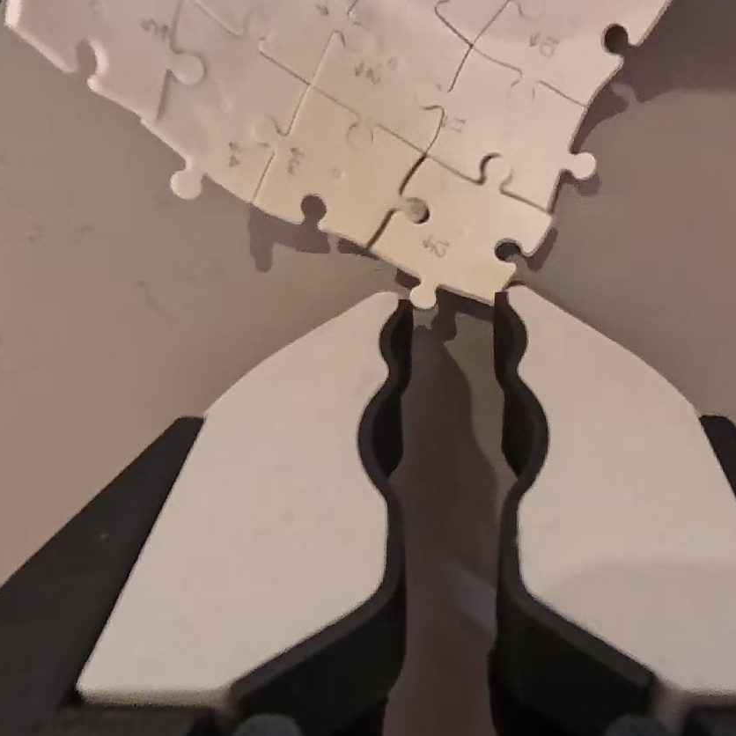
(1) Give me the range from the camera to the surface at [572, 400]. I need it in millimeters. Tell me briefly.
Solution: From the lens, the surface at [572, 400] is about 95 mm away.
(2) How far back from the lens is the surface at [379, 227] in millimeters? Tell me briefly.
Solution: The surface at [379, 227] has a depth from the camera of 148 mm.
(3) Please give distance of the surface at [54, 259] from the surface at [572, 400]. I need it in millimeters. Tell me briefly.
Solution: Straight-line distance, the surface at [54, 259] to the surface at [572, 400]: 132 mm.
